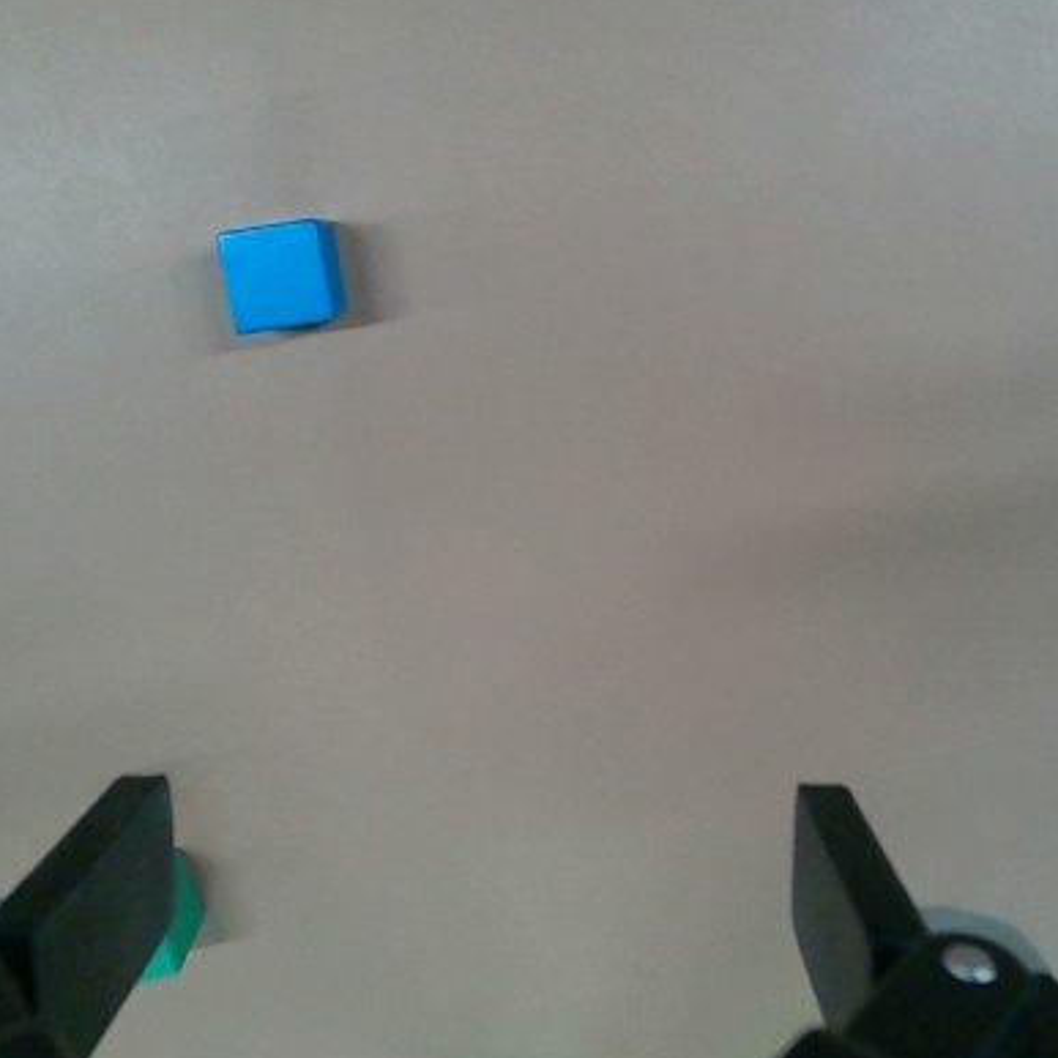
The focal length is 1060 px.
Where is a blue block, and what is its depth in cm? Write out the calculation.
Location: (280, 280)
Opposite edges: (226, 286), (342, 268)
Size in the image = √((342 − 226)² + (286 − 268)²) = 117 px
Physical size ≈ 5.6 cm
Depth = focal length × physical size ÷ size in the image = 1060 × 5.6 ÷ 117 = 50.7 cm
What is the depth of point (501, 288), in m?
0.555
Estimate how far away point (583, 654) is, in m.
0.595
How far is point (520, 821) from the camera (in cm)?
61.3
